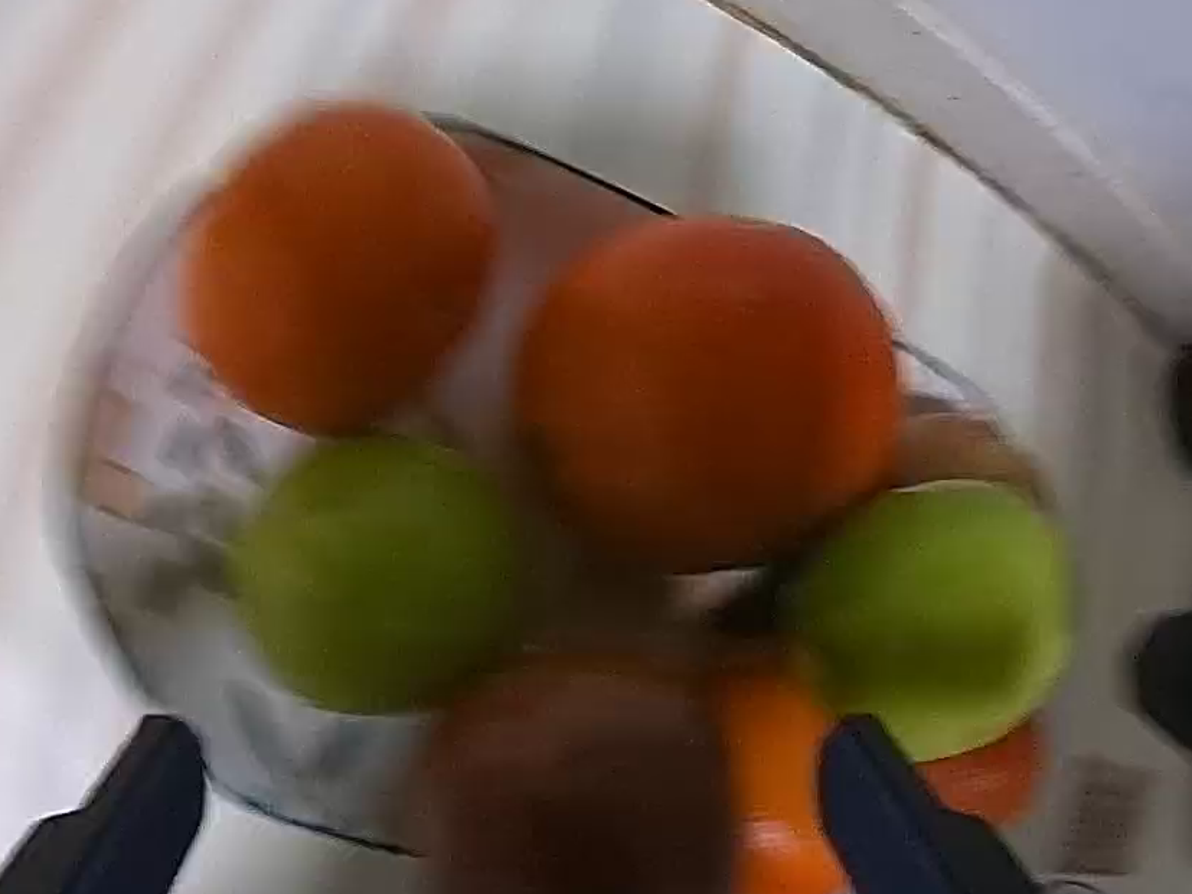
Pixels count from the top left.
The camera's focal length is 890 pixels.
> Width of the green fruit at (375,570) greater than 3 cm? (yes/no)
Yes.
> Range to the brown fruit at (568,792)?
Looks like 14.0 cm.
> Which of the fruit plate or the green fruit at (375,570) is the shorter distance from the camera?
The green fruit is in front.
